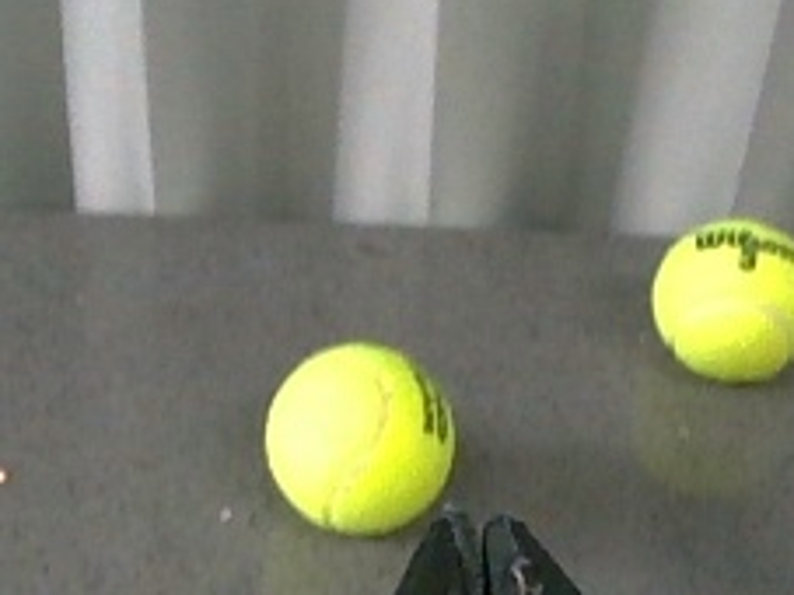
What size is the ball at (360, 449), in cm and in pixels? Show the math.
Physical size ~ 6.6 cm
Opposite edges: (360, 344), (360, 533)
Size in pixels = 533 - 344 = 189 px
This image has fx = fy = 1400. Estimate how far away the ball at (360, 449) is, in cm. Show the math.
Distance = focal length * physical size / size in pixels = 1400 * 6.6 / 189 = 48.9 cm
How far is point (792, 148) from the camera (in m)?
0.700
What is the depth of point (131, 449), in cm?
54.6
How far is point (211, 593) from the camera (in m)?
0.482
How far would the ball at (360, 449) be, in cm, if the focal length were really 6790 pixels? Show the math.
Distance = focal length * physical size / size in pixels = 6790 * 6.6 / 189 = 237.1 cm
